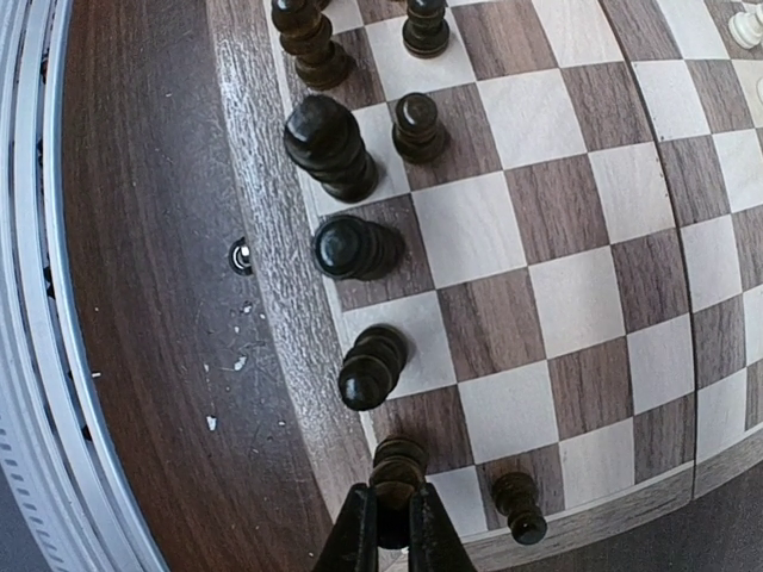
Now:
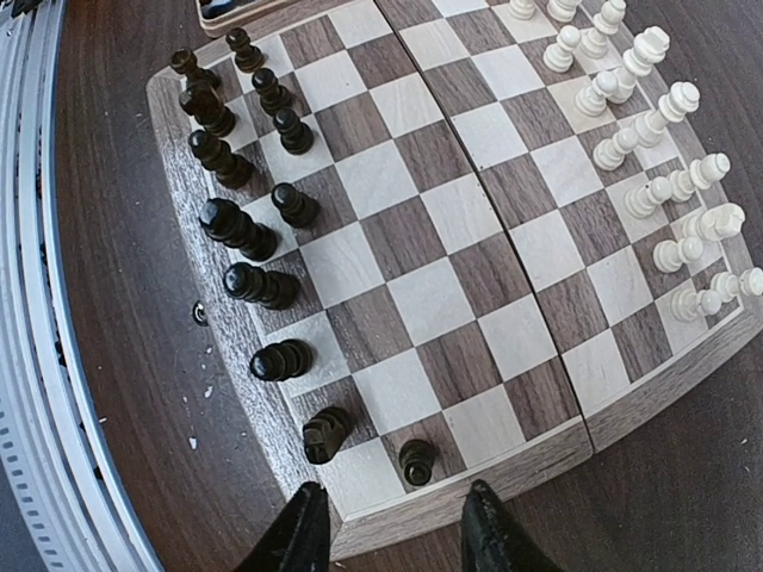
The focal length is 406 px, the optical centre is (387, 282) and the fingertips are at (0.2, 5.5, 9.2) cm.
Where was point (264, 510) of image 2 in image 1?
[293, 513]
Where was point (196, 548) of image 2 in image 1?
[201, 538]
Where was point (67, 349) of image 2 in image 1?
[57, 279]
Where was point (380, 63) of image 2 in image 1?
out of view
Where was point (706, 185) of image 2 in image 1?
out of view
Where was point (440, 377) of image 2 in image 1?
[568, 401]
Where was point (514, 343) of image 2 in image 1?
[657, 371]
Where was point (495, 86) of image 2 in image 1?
[680, 40]
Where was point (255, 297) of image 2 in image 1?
[363, 276]
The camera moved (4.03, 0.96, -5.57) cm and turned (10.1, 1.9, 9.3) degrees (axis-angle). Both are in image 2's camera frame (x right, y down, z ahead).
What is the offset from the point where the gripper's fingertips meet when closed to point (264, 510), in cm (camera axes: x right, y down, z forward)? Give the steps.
Match in image 1: (293, 513)
Lens distortion: large, but it has little effect on this depth
Corrected for the turn = (293, 513) rotated by (-10.1, -1.9, -9.3) degrees = (316, 638)
Disparity in y = 638 − 510 = 128 px
Pixels from centre = 638 − 282 = 356 px
Depth = (focal length × move down − pixels from centre × move ahead) / disparity = (406 × 0.96 − 356 × (-5.57)) / 128 = (389.76 − (-1982.92)) / 128 = 2372.68 / 128 = 18.5 cm
Right of the camera ≈ -6.6 cm
Down from the camera ≈ 12.1 cm
From the fingertips = (right, down, depth) − fingertips = (-6.6, 12.1, 18.5) − (0.2, 5.5, 9.2) = (-6.8, 6.6, 9.3) cm
If I closed now, would that point be between the fingertips? no
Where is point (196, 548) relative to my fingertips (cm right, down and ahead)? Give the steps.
Match in image 1: (201, 538)
Lens distortion: large, but it has little effect on this depth
Corrected for the turn = (201, 538) rotated by (-10.1, -1.9, -9.3) degrees = (212, 692)
Disparity in y = 692 − 548 = 144 px
Pixels from centre = 692 − 282 = 410 px
Depth = (focal length × move down − pixels from centre × move ahead) / disparity = (406 × 0.96 − 410 × (-5.57)) / 144 = (389.76 − (-2283.7)) / 144 = 2673.46 / 144 = 18.6 cm
Right of the camera ≈ -11.4 cm
Down from the camera ≈ 15.8 cm
From the fingertips = (right, down, depth) − fingertips = (-11.4, 15.8, 18.6) − (0.2, 5.5, 9.2) = (-11.6, 10.3, 9.4) cm
If I closed now, would that point be between the fingertips? no
